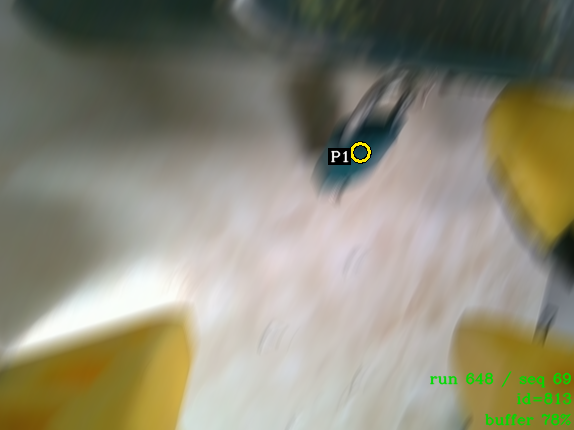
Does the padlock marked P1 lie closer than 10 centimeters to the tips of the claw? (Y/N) Y.
